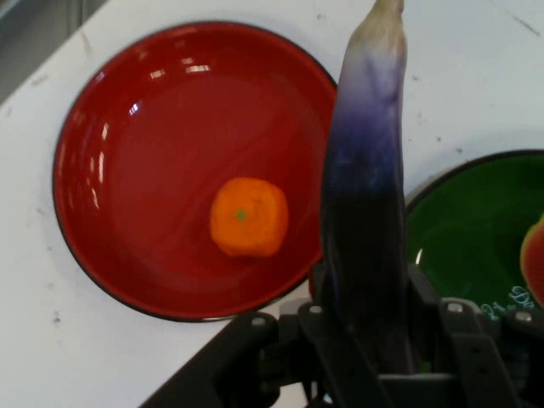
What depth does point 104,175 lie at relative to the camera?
442 mm

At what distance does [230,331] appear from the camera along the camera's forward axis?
0.13 m

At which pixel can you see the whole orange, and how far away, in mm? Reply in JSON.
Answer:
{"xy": [248, 217], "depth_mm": 375}

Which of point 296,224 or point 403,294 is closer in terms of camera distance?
point 403,294

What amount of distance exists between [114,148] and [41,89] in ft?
0.31

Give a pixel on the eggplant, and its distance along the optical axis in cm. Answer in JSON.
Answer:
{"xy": [365, 213], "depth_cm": 15.0}

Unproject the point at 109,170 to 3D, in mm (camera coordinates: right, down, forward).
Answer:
(-140, -28, 444)

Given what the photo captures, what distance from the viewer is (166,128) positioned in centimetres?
44.5

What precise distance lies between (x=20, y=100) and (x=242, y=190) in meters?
0.24

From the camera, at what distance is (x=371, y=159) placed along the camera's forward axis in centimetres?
14.9

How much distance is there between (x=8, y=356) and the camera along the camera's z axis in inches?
16.80

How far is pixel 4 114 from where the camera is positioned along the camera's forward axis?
47.0cm

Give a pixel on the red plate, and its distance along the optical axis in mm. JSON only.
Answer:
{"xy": [128, 170], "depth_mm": 443}

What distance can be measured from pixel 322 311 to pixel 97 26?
1.403 feet

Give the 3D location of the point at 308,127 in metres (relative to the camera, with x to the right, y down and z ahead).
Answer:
(0.030, -0.063, 0.425)

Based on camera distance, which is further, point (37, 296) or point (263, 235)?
point (37, 296)

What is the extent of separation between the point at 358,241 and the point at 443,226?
261mm

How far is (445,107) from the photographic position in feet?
1.38

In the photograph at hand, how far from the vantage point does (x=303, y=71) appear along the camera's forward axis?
411mm
